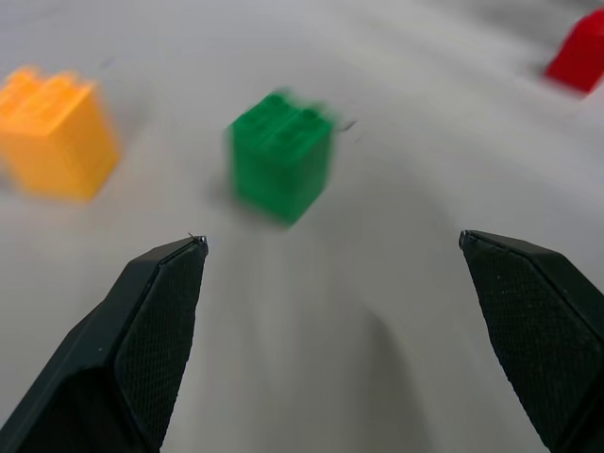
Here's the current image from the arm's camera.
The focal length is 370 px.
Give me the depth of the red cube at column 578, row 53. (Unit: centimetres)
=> 22.7 centimetres
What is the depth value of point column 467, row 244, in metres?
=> 0.099 metres
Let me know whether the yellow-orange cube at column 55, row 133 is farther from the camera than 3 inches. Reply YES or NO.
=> YES
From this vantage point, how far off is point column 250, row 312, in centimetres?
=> 13.3 centimetres
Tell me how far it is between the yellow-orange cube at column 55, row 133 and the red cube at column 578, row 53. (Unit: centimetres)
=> 28.7 centimetres
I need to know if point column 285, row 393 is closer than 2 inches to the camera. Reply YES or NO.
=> NO
